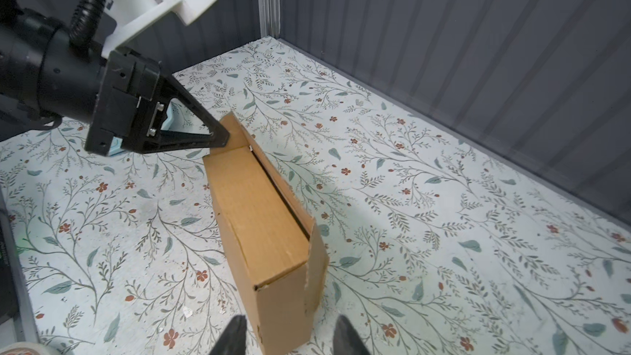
How much reach is still needed along the approach axis to get level with the box seen at 267,233?
Options: 5 centimeters | 3 centimeters | 17 centimeters | 9 centimeters
-> 9 centimeters
Does aligning the hand with the box seen at 267,233 involve moving right?
Options: Yes | No
-> No
